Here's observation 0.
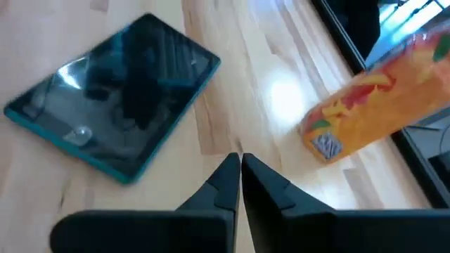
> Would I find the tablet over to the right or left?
left
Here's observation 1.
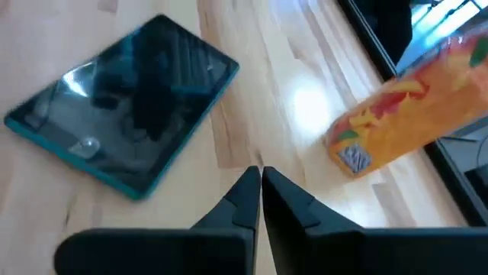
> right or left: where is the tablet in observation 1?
left
